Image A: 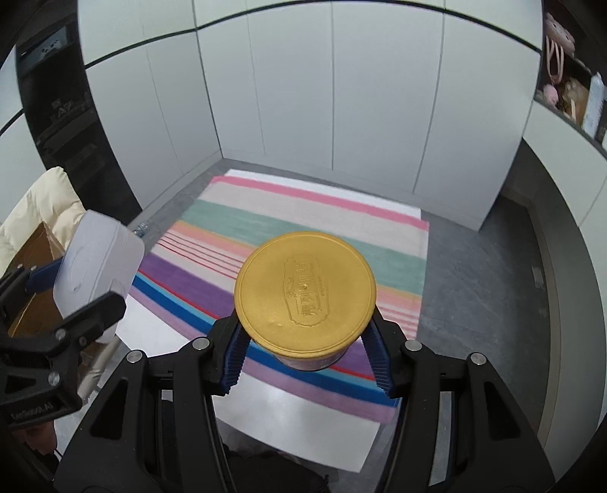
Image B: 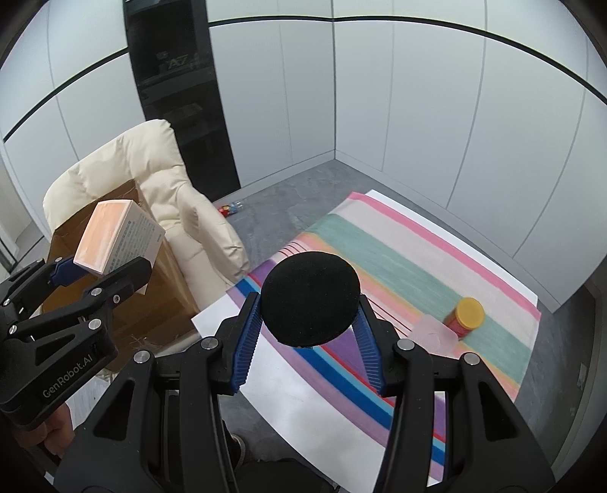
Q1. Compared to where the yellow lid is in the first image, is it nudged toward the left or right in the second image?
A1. right

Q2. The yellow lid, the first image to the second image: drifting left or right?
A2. right

